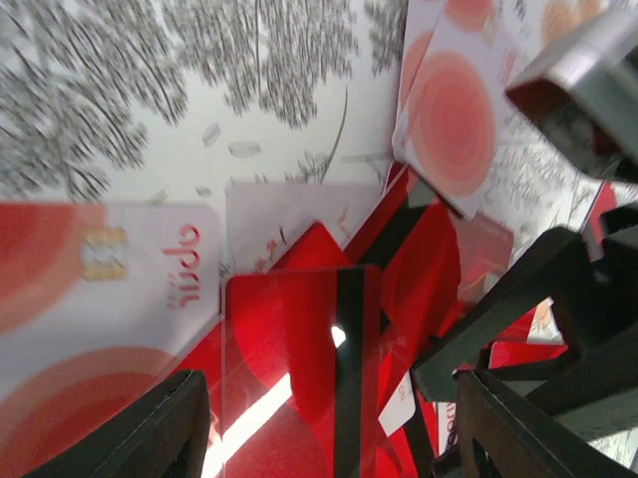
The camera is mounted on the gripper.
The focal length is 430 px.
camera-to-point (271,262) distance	121mm
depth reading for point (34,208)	87mm
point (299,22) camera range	122mm
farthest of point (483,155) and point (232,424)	point (483,155)
